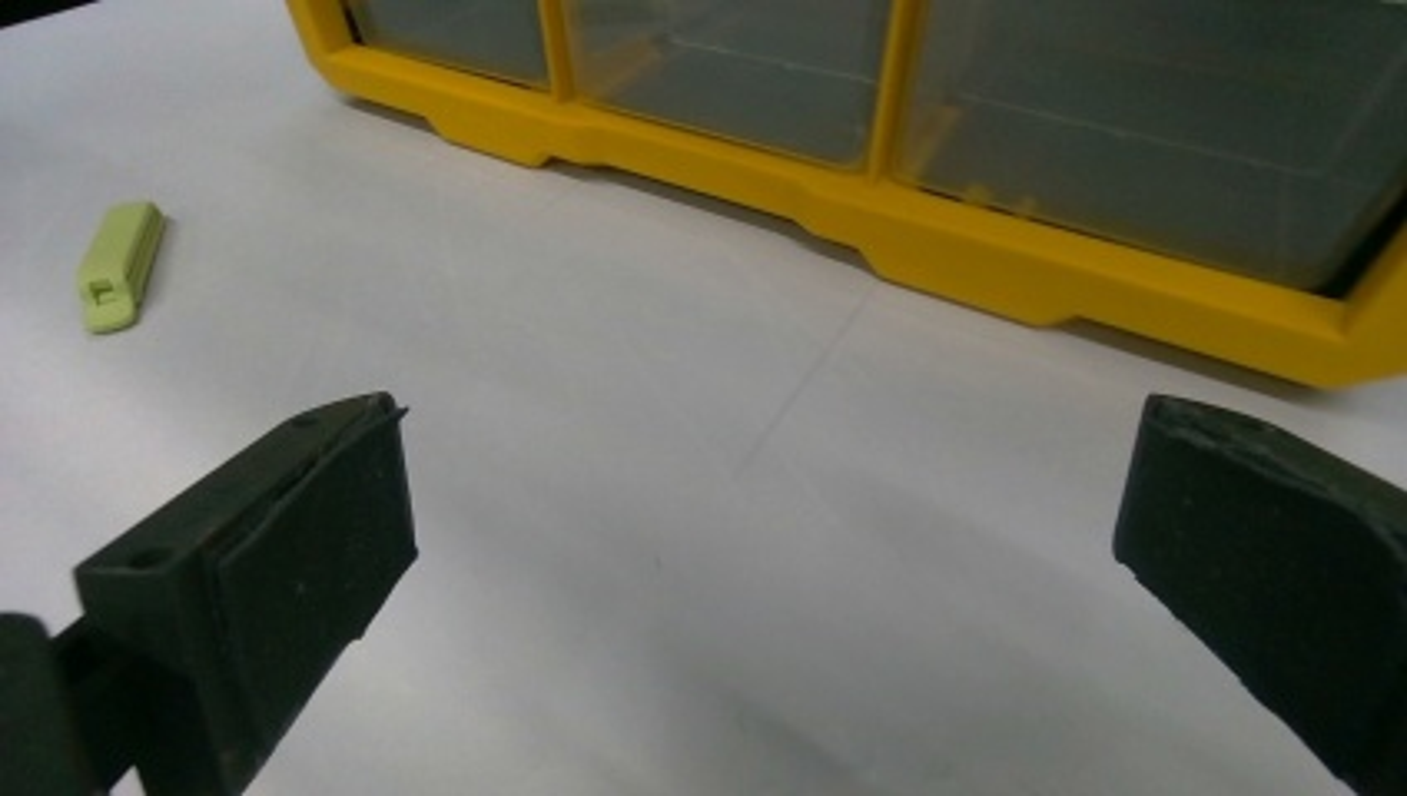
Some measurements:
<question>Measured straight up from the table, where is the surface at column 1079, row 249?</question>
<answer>Approx. 2.6 cm.</answer>
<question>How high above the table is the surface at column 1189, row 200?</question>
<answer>Approx. 4.2 cm.</answer>
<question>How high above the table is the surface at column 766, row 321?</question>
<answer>Approx. 0.0 cm.</answer>
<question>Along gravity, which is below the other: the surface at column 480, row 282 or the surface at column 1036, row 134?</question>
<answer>The surface at column 480, row 282.</answer>
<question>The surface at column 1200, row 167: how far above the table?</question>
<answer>Approx. 5.0 cm.</answer>
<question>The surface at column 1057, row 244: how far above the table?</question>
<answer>Approx. 2.6 cm.</answer>
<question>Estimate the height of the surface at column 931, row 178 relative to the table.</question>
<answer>Approx. 3.1 cm.</answer>
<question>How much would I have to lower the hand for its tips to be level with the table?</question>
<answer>Approx. 5.3 cm.</answer>
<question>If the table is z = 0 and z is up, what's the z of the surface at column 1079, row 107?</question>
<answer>Approx. 5.8 cm.</answer>
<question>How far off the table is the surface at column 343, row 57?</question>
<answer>Approx. 2.3 cm.</answer>
